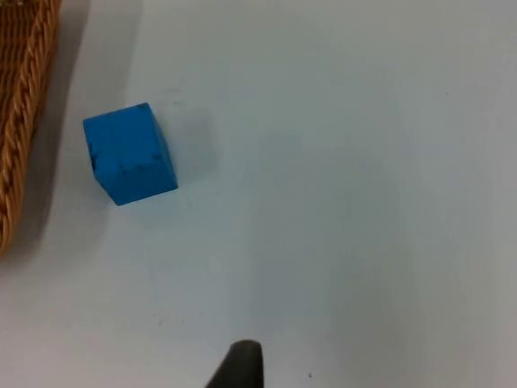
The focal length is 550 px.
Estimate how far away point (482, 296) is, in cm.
38.9
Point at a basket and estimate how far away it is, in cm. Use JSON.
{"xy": [19, 105], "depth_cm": 39.3}
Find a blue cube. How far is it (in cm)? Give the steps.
Location: (132, 168)
Opposite edges: (116, 110), (141, 199)
Span in pixels = √((141 − 116)² + (199 − 110)²) = 92 px
Physical span ≈ 6.7 cm
Depth = focal length × physical span / span in pixels = 550 × 6.7 / 92 = 40.1 cm
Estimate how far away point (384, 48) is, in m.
0.474
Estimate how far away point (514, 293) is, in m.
0.389
